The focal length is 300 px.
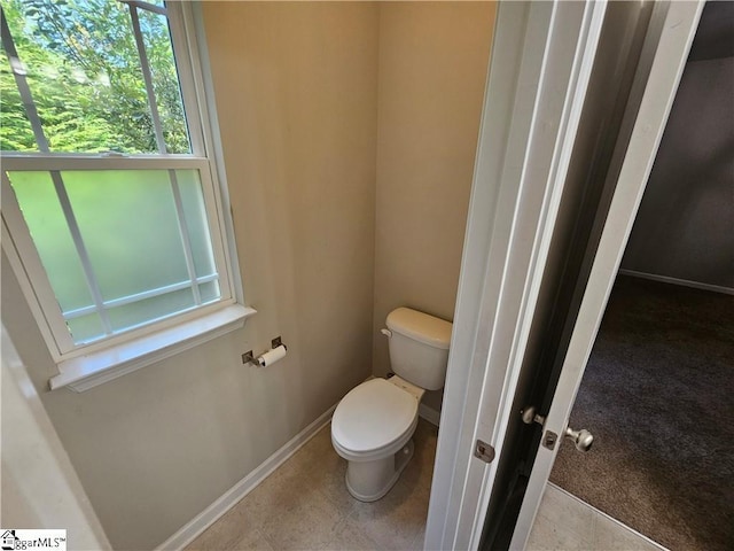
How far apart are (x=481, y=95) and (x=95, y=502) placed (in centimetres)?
204

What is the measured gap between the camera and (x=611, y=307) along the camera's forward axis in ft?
10.6

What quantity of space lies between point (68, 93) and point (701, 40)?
4712mm

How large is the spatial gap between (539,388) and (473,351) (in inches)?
26.8

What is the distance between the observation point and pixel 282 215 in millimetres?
1296

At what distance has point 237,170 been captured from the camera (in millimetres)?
1110

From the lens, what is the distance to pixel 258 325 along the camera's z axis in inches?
51.9

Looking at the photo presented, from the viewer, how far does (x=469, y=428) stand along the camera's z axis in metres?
0.67

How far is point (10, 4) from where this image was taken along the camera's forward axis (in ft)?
2.31

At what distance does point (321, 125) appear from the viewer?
1340 mm

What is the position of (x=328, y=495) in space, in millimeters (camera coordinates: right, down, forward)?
(-189, 1080, 1492)

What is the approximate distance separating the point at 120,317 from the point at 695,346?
395 cm

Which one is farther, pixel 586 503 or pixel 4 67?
pixel 586 503

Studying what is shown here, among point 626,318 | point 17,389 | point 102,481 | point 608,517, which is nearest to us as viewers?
point 17,389

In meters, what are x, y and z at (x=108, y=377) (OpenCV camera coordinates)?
(-0.79, 0.31, 0.93)

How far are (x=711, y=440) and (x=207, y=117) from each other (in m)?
2.98

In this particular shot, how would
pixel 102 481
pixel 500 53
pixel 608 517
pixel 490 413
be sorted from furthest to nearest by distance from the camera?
1. pixel 608 517
2. pixel 102 481
3. pixel 490 413
4. pixel 500 53

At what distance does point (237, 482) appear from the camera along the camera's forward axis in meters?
1.45

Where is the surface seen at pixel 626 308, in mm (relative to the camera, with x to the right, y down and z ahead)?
(2746, 346, 3209)

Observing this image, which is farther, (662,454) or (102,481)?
(662,454)

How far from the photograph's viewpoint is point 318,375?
5.64ft

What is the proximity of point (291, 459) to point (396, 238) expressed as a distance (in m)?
1.35

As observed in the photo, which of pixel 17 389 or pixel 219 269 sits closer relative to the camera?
pixel 17 389
